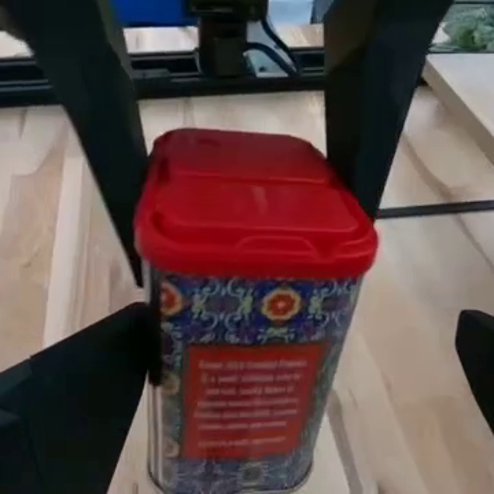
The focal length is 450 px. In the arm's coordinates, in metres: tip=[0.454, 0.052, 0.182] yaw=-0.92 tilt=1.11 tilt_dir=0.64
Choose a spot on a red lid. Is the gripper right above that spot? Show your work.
Red lid: at (250, 213)
Where the gripper would land: (307, 325)
Offset right in the image ≈ -0.015 m
Offset up in the image ≈ 0.004 m
Image right, in the arm's axes = (cos(yaw), sin(yaw)) = (cos(-0.92), sin(-0.92)) = (0.606, -0.796)
Image up, in the arm's axes = (-sin(yaw), cos(yaw)) = (0.796, 0.606)
Move = offset right * image right + offset up * image up = -0.015 * (0.606, -0.796) + 0.004 * (0.796, 0.606) = (-0.006, 0.014) m
New position = tip + move = (0.454, 0.052) + (-0.006, 0.014) = (0.448, 0.066) m
Distance to move = sqrt((-0.006)^2 + 0.014^2) = 0.015 m
Lined up (within 0.02 m)? 0.015 < 0.02, so yes
